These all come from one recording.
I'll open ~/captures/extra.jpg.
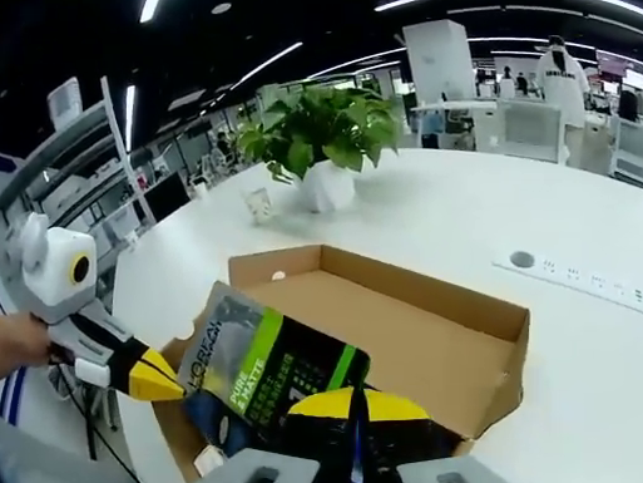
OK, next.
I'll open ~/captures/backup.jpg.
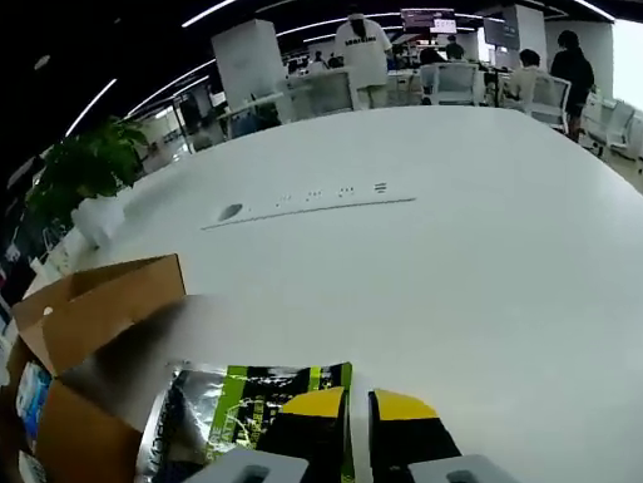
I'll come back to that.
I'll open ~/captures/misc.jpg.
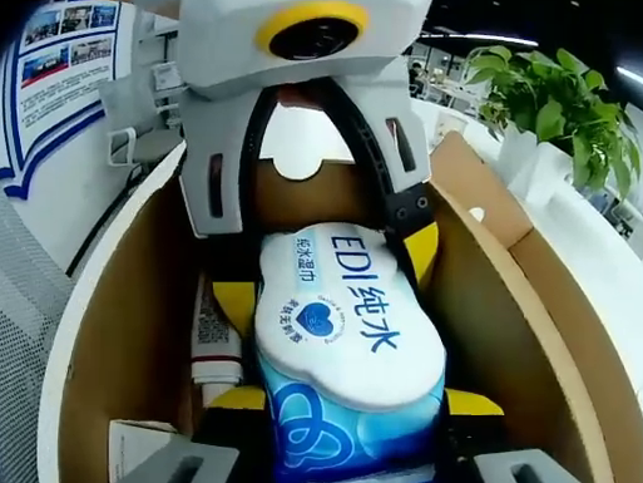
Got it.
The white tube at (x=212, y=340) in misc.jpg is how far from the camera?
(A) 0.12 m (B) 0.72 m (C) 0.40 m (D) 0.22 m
(A)

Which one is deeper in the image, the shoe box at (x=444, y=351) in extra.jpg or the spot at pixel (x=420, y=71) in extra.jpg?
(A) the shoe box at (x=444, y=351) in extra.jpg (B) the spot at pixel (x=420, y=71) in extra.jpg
(B)

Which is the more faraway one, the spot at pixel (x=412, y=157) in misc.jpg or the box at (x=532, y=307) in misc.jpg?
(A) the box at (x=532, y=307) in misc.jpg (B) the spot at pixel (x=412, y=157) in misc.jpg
(B)

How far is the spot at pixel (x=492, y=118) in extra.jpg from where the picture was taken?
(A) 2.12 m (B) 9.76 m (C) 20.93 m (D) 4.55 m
(A)

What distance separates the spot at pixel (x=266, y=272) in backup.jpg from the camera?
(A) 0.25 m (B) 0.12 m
(A)

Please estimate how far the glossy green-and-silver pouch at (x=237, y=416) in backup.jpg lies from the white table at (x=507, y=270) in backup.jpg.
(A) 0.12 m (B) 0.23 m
(B)

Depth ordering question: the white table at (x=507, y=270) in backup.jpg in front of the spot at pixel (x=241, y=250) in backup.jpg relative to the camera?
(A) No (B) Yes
(B)

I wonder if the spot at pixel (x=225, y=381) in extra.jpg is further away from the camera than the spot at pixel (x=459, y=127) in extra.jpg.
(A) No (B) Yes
(A)

